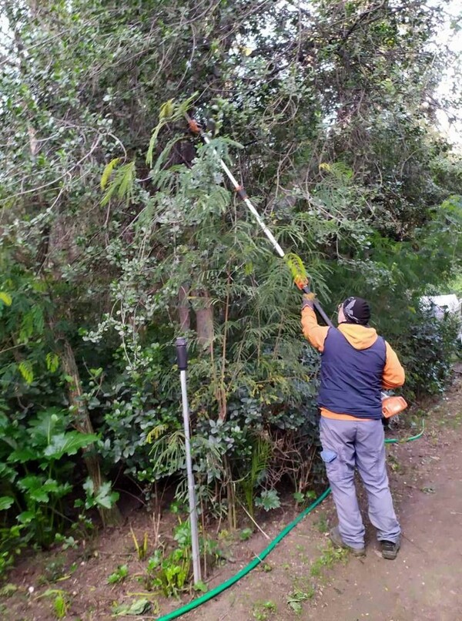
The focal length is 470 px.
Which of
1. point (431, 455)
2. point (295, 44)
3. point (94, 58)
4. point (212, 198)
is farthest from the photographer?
point (431, 455)

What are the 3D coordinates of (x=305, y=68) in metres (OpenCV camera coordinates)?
(0.75, -2.43, 4.69)

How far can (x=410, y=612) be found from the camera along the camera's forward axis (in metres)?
3.03

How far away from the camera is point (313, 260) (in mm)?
3922

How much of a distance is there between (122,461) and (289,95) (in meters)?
3.67

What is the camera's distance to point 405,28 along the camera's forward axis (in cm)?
526

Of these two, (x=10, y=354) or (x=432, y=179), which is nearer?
(x=10, y=354)

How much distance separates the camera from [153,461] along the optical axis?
3.60 m

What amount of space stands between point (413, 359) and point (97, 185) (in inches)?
221

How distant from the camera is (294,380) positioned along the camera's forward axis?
150 inches

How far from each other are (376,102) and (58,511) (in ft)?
16.8

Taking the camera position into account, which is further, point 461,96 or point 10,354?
point 461,96

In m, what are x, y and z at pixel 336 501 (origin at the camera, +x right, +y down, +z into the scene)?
(0.82, 1.47, 3.59)

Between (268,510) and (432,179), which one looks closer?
(268,510)

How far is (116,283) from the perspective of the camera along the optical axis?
364cm

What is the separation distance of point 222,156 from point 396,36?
10.7 ft

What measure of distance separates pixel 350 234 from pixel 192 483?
258 cm

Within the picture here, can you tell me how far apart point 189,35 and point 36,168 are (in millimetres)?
1871

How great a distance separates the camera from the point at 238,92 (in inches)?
168

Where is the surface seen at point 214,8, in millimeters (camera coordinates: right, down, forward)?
(-148, -2690, 4160)

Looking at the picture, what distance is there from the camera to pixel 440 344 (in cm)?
849

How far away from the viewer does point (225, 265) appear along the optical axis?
348 cm

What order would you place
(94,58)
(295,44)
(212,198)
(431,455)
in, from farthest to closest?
1. (431,455)
2. (295,44)
3. (94,58)
4. (212,198)
